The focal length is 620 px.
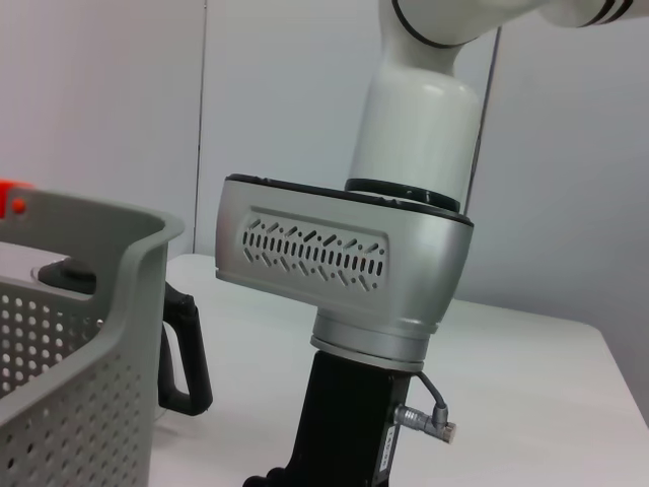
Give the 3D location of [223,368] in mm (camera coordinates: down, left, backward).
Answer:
(115, 89, -584)

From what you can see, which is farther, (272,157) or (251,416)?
(272,157)

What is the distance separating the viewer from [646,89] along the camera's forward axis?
2.464ft

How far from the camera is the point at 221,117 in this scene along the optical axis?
877 mm

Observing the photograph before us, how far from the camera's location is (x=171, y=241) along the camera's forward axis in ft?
2.892

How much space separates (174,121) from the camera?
2.723 feet

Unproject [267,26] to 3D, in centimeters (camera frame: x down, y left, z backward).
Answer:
(-29.6, 6.8, -83.6)

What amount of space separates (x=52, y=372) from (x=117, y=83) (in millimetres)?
529

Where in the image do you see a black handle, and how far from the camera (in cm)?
(188,350), 45.3 cm

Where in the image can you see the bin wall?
[71,346]

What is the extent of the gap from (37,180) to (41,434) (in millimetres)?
417

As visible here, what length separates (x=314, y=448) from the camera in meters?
0.283

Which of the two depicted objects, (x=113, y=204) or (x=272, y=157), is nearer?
(x=113, y=204)

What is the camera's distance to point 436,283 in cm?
25.2

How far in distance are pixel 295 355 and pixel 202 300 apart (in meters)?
0.171

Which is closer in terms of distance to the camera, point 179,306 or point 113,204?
point 113,204

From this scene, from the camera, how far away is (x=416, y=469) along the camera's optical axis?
46.7 centimetres

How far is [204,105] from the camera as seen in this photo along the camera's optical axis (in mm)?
879

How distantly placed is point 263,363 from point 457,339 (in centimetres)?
24.1
